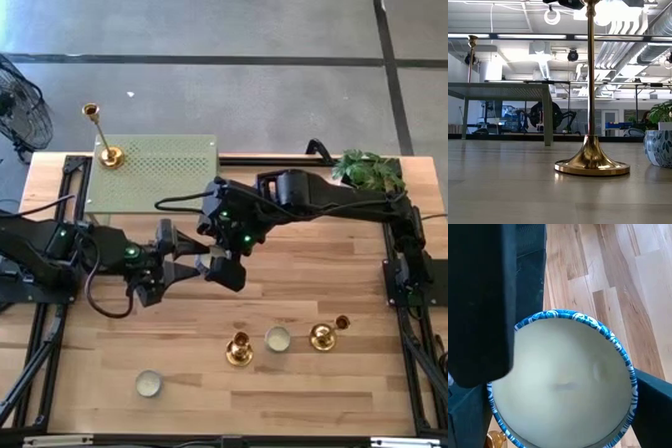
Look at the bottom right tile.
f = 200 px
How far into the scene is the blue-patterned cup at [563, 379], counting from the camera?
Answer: Around 0.100 m.
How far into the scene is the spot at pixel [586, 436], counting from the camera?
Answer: Around 0.098 m.
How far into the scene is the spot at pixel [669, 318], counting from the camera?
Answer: Around 0.362 m.
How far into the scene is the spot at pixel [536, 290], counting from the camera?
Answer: Around 0.117 m.
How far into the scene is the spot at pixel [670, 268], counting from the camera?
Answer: Around 0.376 m.
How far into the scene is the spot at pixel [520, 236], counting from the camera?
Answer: Around 0.120 m.
